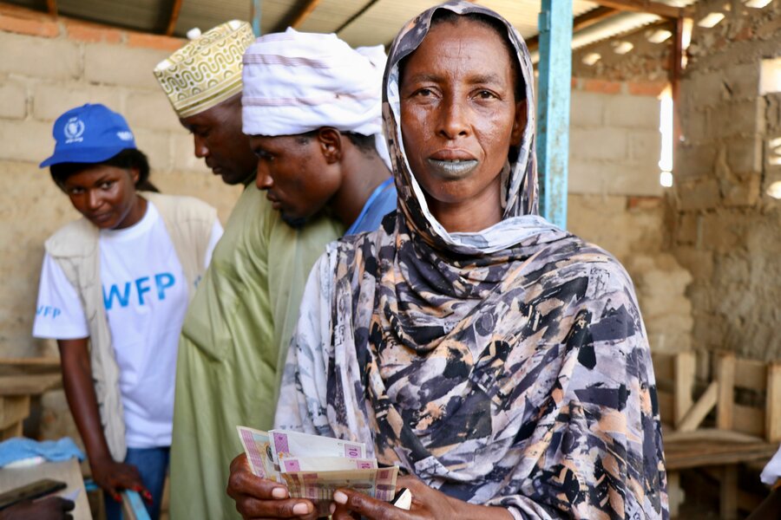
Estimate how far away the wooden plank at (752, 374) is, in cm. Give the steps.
Edge pixels: (750, 359), (750, 389)
Physical span ≈ 18.6 cm
Span in pixels = 389 − 359 = 30 px
Focal length ≈ 750 px
Distance from the camera = focal length × physical span / span in pixels = 750 × 18.6 / 30 = 465.0 cm
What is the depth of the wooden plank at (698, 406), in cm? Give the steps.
Edge pixels: (717, 383), (678, 431)
Physical span ≈ 39.4 cm
Span in pixels = √((717 − 678)² + (431 − 383)²) = 62 px
Distance from the camera = focal length × physical span / span in pixels = 750 × 39.4 / 62 = 476.6 cm
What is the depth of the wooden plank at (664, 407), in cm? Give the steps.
Edge pixels: (664, 390), (667, 425)
Physical span ≈ 22.8 cm
Span in pixels = √((667 − 664)² + (425 − 390)²) = 35 px
Distance from the camera = focal length × physical span / span in pixels = 750 × 22.8 / 35 = 488.6 cm
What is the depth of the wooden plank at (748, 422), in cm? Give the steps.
Edge pixels: (736, 403), (764, 437)
Physical span ≈ 27.2 cm
Span in pixels = √((764 − 736)² + (437 − 403)²) = 44 px
Distance from the camera = focal length × physical span / span in pixels = 750 × 27.2 / 44 = 463.6 cm
